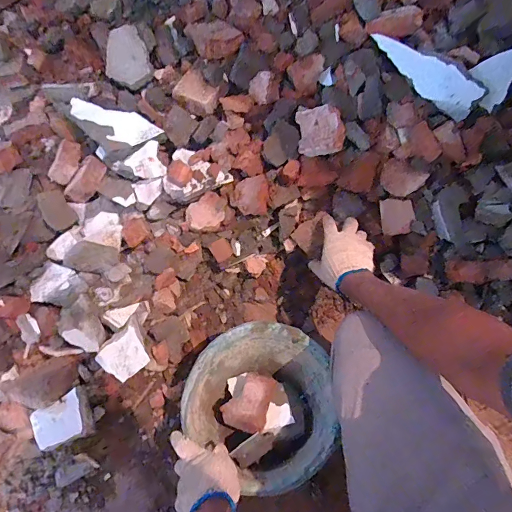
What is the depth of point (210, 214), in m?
0.782
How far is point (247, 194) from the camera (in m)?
0.785
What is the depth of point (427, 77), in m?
0.784
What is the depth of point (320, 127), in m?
0.755
